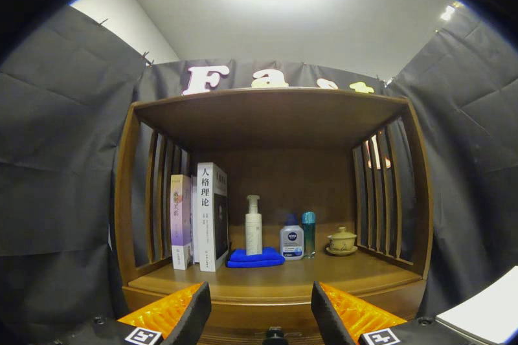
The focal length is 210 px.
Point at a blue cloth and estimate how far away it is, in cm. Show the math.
Position in the image: (266, 259)
Edges: (229, 259), (282, 255)
Apparent size = √((282 − 229)² + (259 − 255)²) = 53 px
Actual size ≈ 12.2 cm
Distance = focal length × actual size / apparent size = 210 × 12.2 / 53 = 48.3 cm
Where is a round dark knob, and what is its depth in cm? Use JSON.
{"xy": [275, 344], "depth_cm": 23.1}
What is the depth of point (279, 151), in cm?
65.3
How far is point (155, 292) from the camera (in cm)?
28.7
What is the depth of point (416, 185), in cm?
31.9
